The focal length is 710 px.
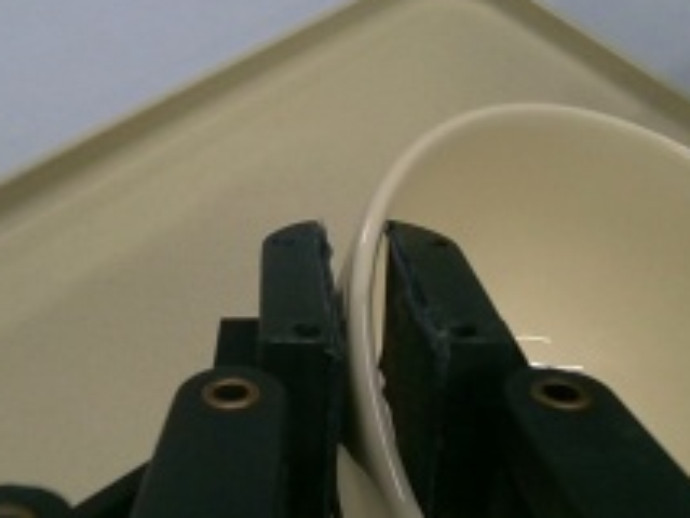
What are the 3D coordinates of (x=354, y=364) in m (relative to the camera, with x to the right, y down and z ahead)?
(0.001, 0.013, 0.086)

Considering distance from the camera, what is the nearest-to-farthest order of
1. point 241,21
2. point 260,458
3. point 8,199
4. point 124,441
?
point 260,458, point 124,441, point 8,199, point 241,21

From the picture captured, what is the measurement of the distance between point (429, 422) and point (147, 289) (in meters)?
0.131

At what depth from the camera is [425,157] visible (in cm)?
12.1

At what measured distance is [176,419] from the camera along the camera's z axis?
0.066 metres

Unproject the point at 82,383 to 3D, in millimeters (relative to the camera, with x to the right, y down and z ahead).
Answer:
(-66, 31, 173)

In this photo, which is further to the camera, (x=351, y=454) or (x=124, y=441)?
(x=124, y=441)

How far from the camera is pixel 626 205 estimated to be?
0.502ft

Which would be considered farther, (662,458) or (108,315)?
(108,315)

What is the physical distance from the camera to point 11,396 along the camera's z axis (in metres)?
0.166

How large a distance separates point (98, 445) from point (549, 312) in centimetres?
11.2

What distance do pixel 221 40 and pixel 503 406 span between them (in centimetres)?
22.7

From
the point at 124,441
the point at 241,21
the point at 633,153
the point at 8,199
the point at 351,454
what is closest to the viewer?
the point at 351,454

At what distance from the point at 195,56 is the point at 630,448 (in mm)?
228

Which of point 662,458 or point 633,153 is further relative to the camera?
point 633,153

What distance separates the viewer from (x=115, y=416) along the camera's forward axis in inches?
6.70

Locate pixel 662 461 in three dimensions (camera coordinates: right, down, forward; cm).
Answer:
(2.7, 1.7, 6.2)

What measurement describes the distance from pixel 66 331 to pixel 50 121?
0.266ft

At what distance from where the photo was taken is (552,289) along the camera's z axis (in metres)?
0.169

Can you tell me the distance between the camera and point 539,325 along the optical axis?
0.565 ft

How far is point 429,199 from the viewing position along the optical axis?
133 mm

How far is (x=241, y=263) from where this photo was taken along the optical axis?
206 millimetres

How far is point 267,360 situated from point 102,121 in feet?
0.580
